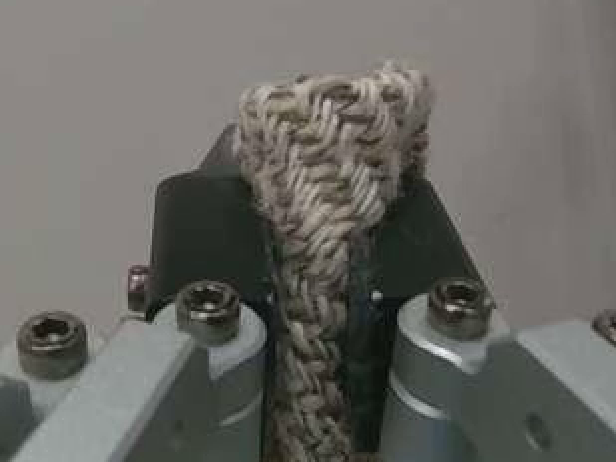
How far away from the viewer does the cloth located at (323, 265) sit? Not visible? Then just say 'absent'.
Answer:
About 14.7 centimetres.
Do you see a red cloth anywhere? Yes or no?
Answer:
No.
